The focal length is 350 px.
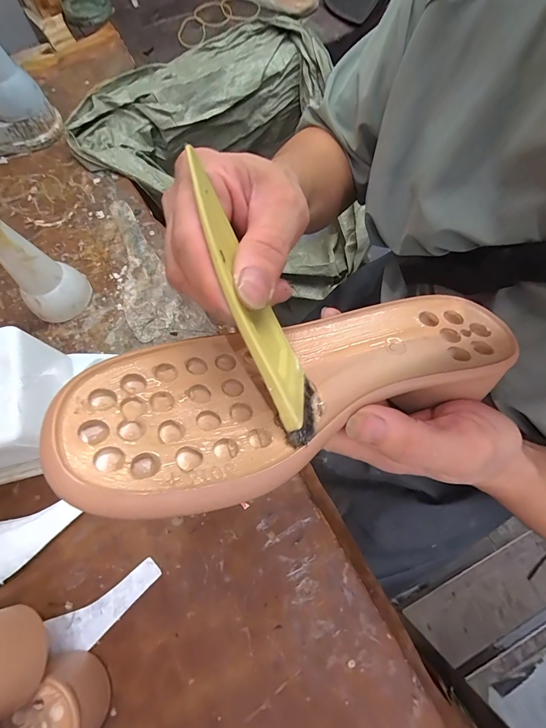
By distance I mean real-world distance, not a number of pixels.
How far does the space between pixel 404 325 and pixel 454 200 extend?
11.1 cm

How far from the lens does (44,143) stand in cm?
51.0

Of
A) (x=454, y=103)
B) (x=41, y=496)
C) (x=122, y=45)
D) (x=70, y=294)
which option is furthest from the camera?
(x=122, y=45)

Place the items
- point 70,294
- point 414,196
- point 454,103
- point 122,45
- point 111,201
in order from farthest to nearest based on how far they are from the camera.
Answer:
point 122,45
point 111,201
point 70,294
point 414,196
point 454,103

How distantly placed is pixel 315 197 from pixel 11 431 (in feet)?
0.969

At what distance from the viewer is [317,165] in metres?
0.295

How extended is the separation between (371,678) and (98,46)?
3.066 ft

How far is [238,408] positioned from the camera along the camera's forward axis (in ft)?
0.598

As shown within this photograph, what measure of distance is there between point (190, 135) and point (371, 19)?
0.369 meters

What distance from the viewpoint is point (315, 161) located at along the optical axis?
294mm

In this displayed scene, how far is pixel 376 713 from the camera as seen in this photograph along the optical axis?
0.293 m

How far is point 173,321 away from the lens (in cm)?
41.6

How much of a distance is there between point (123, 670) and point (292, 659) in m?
0.147

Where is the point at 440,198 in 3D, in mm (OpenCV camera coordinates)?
(119, -117, 249)

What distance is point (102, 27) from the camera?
0.595m

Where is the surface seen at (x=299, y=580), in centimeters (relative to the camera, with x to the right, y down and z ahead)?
(2.5, 20.2, 32.6)

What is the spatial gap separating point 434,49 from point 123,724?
0.562m

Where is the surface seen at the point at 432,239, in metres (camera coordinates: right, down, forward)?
(0.120, -0.093, 0.263)

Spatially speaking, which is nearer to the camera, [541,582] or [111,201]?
[111,201]

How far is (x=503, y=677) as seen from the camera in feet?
1.612

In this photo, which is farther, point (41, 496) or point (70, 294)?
point (70, 294)

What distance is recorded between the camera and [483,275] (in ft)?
0.853

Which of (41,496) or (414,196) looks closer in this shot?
(414,196)
